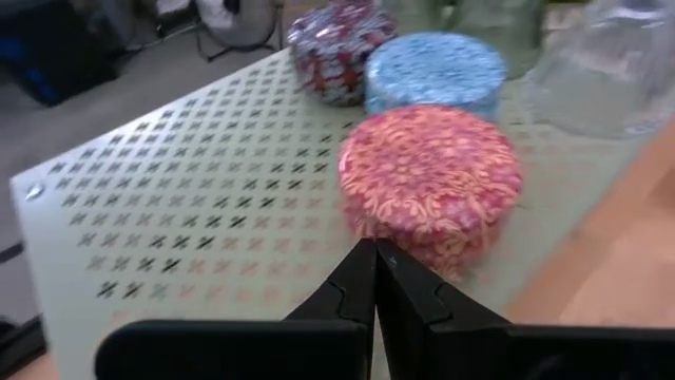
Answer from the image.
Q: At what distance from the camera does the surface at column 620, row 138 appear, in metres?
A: 0.169
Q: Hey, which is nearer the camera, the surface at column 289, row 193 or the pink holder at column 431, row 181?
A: pink holder at column 431, row 181
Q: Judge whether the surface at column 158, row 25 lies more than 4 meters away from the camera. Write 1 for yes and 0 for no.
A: 0
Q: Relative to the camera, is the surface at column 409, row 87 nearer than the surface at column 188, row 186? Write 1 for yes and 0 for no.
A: 1
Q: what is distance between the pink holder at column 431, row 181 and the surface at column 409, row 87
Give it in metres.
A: 0.056
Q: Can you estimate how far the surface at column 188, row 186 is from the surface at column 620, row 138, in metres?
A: 0.220
